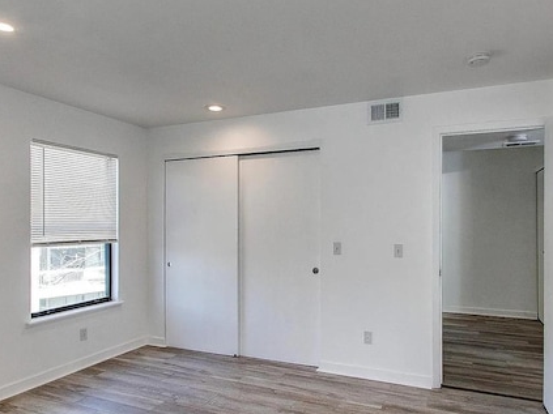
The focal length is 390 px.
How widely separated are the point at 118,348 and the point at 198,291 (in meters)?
1.01

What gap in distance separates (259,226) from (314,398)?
177cm

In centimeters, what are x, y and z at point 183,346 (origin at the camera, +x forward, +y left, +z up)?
(443, 102, -157)

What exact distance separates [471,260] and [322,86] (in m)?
4.20

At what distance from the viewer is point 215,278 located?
429 centimetres

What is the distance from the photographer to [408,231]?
10.9 feet

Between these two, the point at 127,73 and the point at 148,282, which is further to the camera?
the point at 148,282

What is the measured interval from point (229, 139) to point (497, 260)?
4387mm

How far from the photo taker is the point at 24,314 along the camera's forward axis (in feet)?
11.3

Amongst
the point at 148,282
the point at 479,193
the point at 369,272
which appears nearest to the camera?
the point at 369,272

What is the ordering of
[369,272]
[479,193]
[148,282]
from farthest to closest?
[479,193], [148,282], [369,272]

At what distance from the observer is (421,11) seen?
2.03 meters

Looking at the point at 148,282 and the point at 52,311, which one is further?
the point at 148,282

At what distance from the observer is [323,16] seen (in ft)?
6.95

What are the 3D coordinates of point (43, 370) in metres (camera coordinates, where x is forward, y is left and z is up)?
(3.55, 2.02, -1.44)

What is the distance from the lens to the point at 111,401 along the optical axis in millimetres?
3122

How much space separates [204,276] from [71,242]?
131 centimetres

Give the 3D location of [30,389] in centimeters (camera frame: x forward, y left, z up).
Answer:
(340, 204, -154)

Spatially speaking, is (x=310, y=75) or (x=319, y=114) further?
(x=319, y=114)

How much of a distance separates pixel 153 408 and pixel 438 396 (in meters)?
2.22

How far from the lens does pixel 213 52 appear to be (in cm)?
261

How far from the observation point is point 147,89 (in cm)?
334

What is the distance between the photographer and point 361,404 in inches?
115
